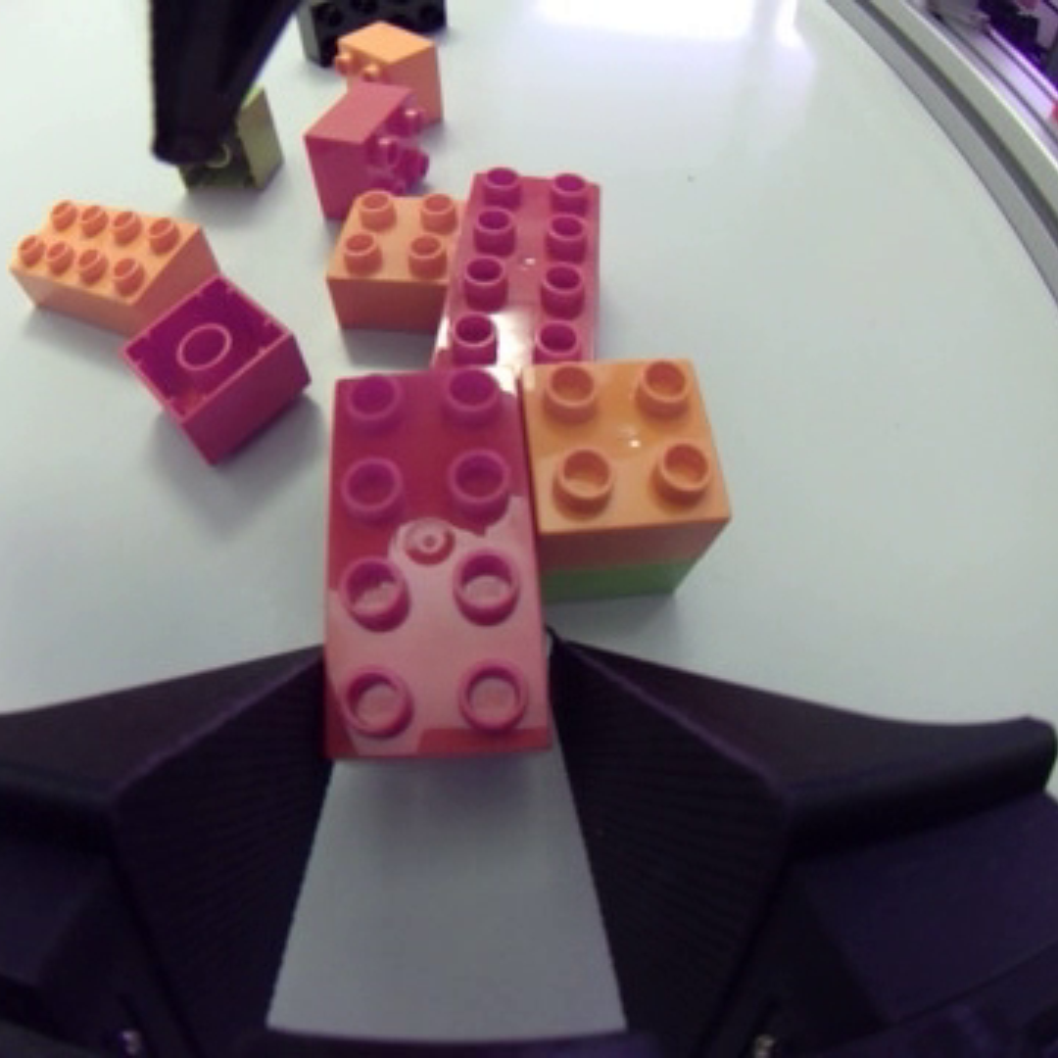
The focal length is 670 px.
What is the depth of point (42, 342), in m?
0.177
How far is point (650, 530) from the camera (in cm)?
10.2
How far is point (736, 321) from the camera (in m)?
0.161
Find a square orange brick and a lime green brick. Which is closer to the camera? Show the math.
Square orange brick: pixel (624, 454), depth ≈ 10.6 cm
Lime green brick: pixel (245, 163), depth ≈ 18.8 cm
Comparison: 10.6 < 18.8
Closer to the camera: square orange brick
